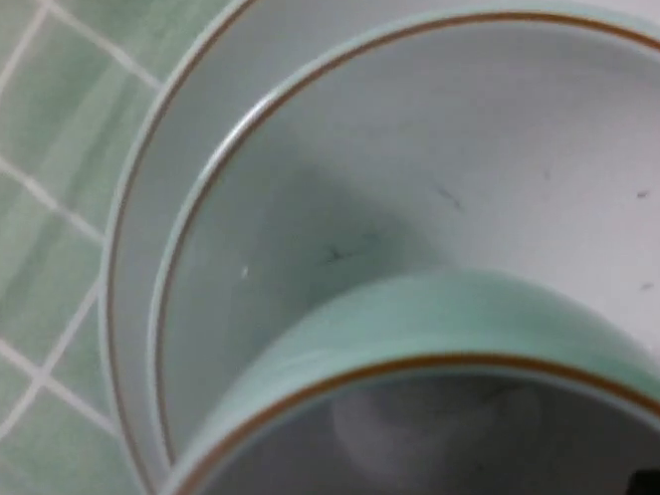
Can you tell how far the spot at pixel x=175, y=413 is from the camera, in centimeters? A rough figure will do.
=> 17 cm.
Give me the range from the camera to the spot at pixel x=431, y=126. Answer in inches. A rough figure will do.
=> 7 in.
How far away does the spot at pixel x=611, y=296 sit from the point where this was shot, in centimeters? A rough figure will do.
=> 18 cm.
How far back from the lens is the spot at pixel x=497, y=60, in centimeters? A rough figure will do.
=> 16 cm.
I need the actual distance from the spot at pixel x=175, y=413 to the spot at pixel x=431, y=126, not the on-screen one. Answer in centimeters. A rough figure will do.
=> 7 cm.
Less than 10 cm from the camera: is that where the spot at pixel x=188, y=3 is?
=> No.
